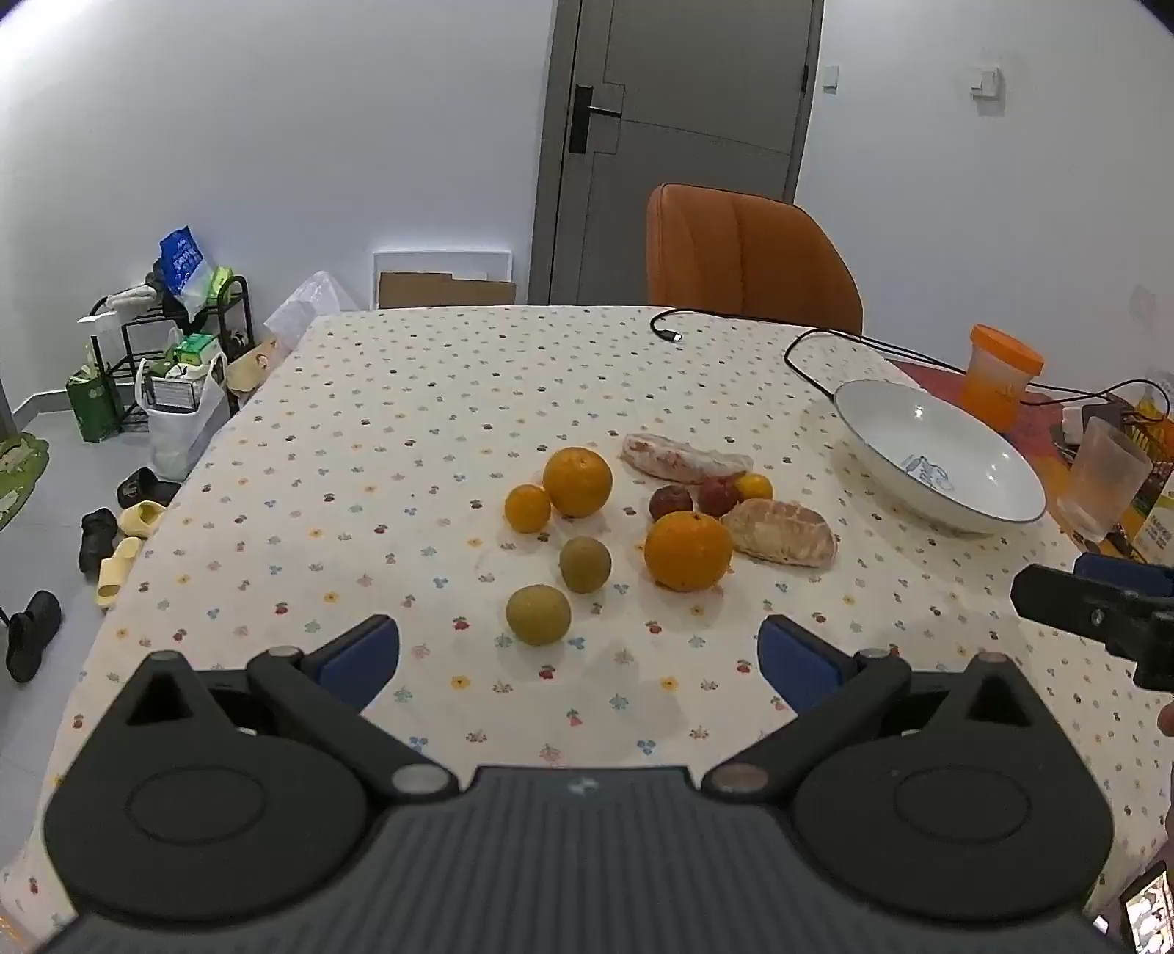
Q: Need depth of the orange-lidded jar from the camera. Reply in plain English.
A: The range from the camera to the orange-lidded jar is 47 cm.
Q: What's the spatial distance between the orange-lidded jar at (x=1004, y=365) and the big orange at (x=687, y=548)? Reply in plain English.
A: The orange-lidded jar at (x=1004, y=365) and the big orange at (x=687, y=548) sit about 51 cm from each other.
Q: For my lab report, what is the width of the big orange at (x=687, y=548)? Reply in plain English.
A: The breadth of the big orange at (x=687, y=548) is about 4 cm.
